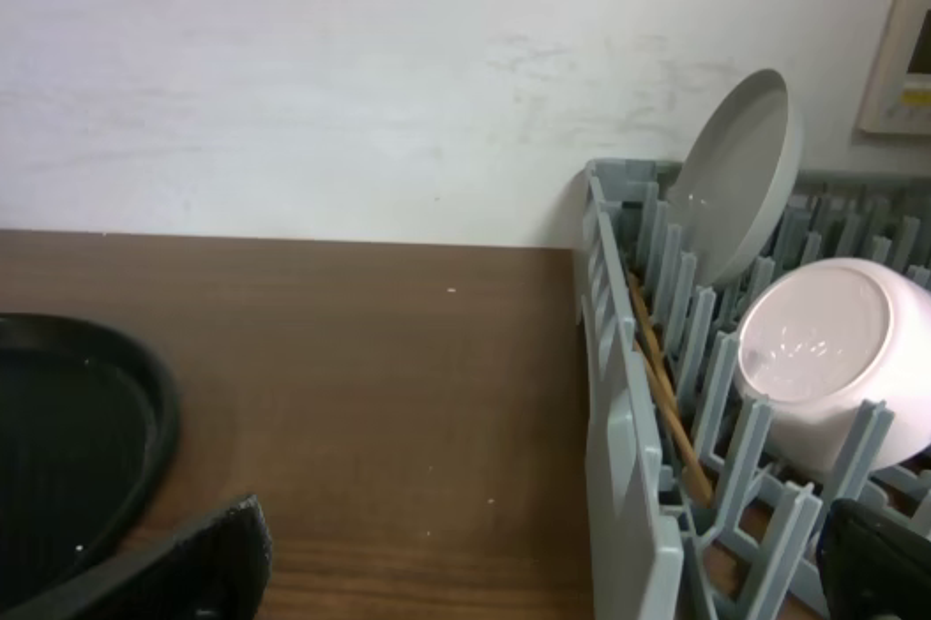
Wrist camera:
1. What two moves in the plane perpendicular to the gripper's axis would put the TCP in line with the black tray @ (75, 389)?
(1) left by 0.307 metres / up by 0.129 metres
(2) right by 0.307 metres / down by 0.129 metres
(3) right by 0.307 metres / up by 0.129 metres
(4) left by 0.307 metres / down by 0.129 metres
4
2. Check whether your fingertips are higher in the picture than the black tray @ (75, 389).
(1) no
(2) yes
1
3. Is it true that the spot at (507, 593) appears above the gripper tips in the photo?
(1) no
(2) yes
1
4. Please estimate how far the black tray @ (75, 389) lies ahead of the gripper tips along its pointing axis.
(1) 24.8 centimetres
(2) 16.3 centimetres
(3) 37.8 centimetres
1
